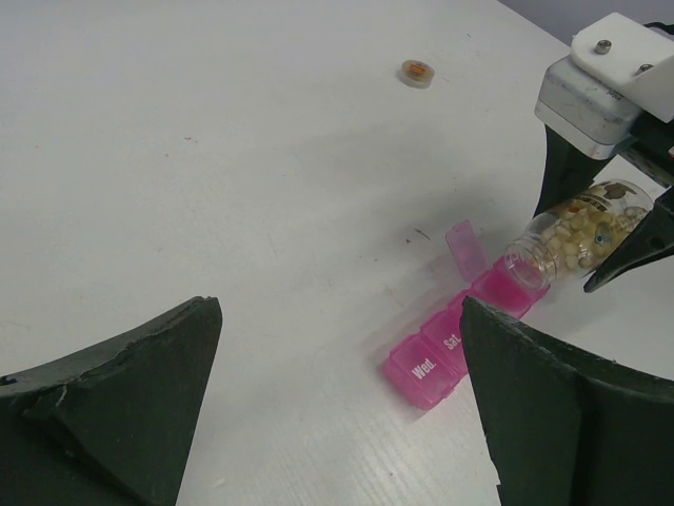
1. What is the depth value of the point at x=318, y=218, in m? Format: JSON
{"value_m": 0.328}
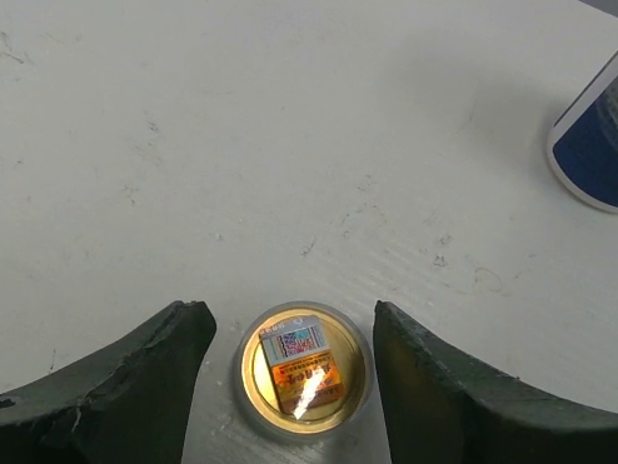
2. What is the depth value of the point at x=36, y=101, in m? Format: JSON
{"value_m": 0.180}
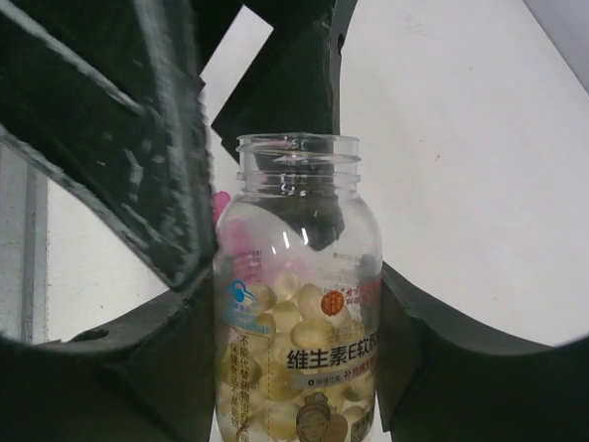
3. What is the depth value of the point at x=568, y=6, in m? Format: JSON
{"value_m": 0.593}
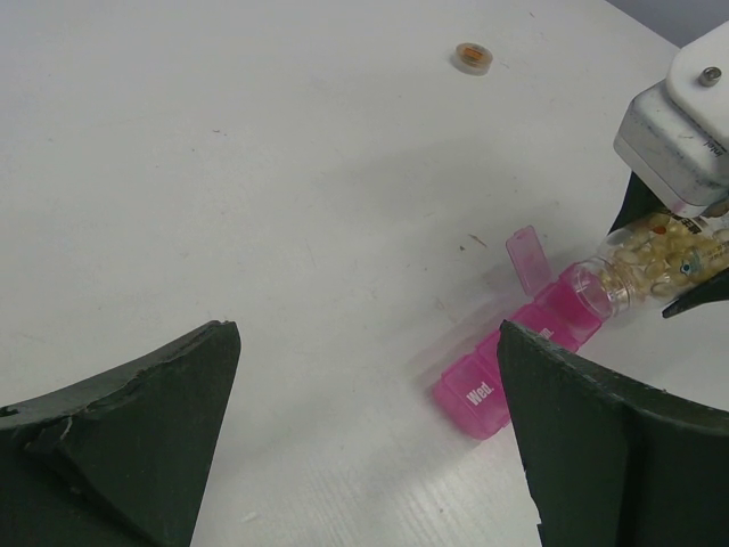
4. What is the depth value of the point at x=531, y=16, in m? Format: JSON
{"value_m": 0.563}
